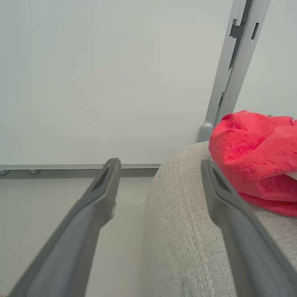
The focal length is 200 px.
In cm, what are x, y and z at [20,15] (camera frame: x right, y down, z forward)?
(-26.2, -27.3, 40.5)

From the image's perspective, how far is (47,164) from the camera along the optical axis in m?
0.635

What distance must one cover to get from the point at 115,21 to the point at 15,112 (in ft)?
1.128

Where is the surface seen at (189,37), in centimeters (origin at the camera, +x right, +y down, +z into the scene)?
(9.5, -25.5, 45.8)

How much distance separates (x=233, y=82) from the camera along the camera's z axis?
528mm

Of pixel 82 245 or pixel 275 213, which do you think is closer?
pixel 82 245

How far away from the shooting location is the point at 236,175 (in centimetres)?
18.1

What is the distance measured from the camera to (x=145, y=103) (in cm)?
54.3

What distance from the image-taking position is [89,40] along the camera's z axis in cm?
44.5

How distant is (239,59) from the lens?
0.496 m

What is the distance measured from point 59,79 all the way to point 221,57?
0.399 meters

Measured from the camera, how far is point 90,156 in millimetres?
630

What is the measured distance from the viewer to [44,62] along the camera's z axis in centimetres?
46.3

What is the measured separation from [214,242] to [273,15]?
51.5cm

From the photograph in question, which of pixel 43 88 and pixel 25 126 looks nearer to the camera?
pixel 43 88

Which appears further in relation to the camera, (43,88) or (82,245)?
(43,88)

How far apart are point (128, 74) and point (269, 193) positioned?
41.8 cm
